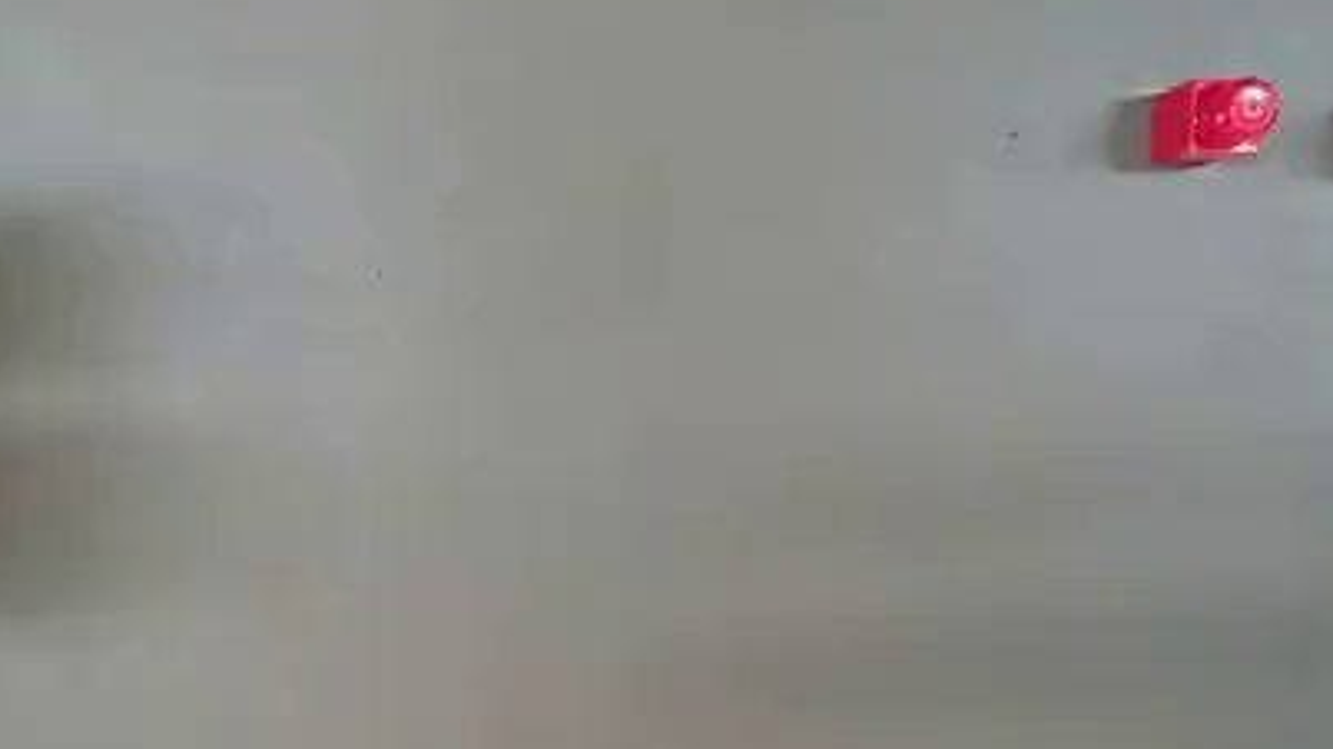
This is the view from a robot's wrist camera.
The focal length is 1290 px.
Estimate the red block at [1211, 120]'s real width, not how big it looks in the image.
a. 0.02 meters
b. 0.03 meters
b
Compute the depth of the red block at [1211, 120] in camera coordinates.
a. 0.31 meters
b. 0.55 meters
b
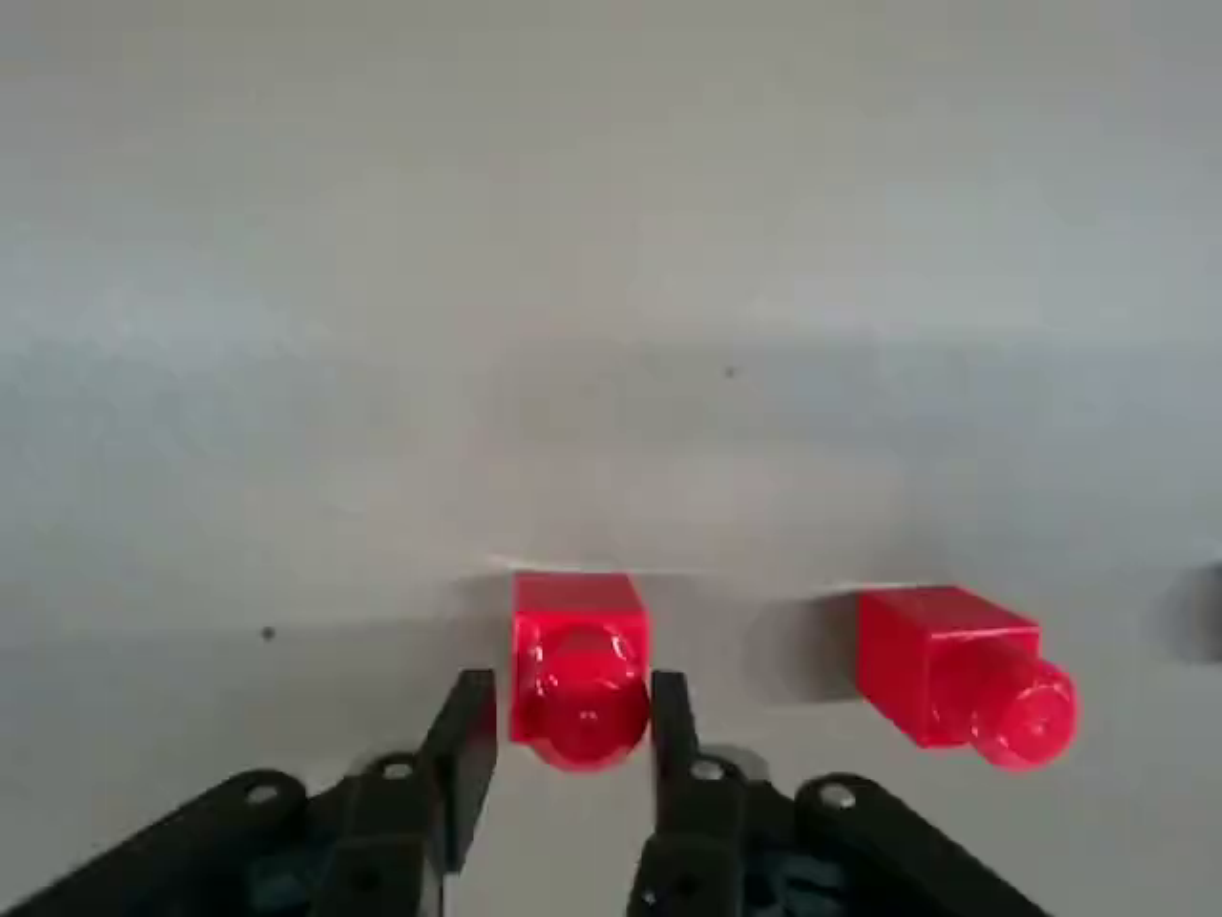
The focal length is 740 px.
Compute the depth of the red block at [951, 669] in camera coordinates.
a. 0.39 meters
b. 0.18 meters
b
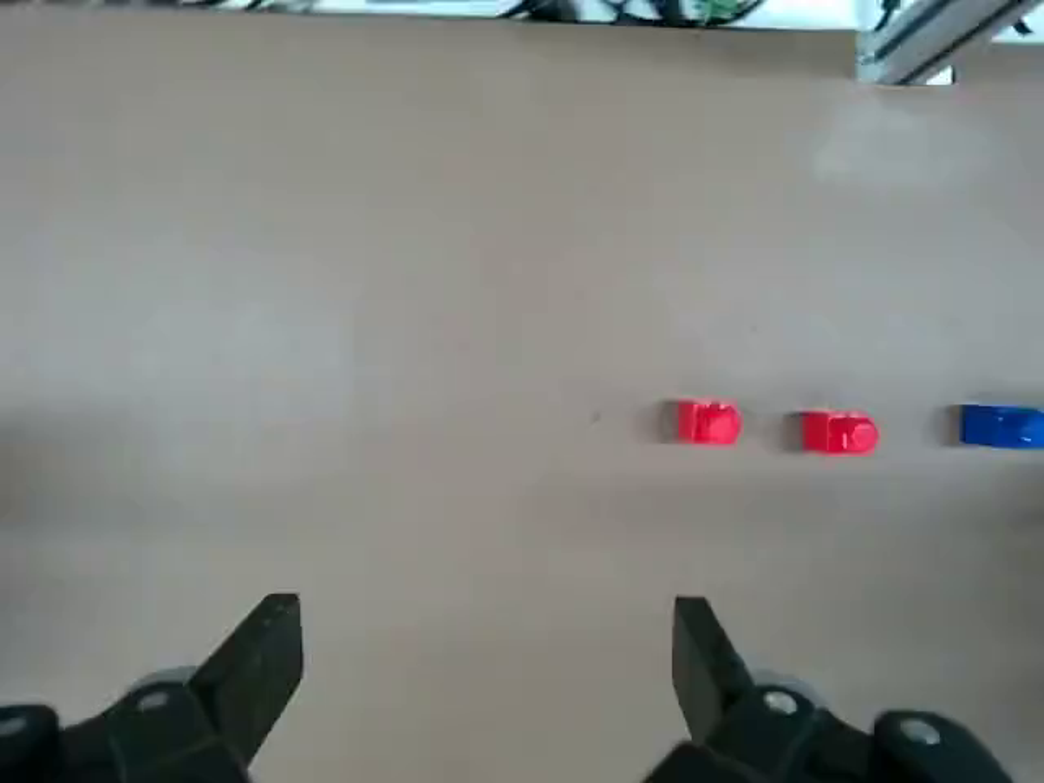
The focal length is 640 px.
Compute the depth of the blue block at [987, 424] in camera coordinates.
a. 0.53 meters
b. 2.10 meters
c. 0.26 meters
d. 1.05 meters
a
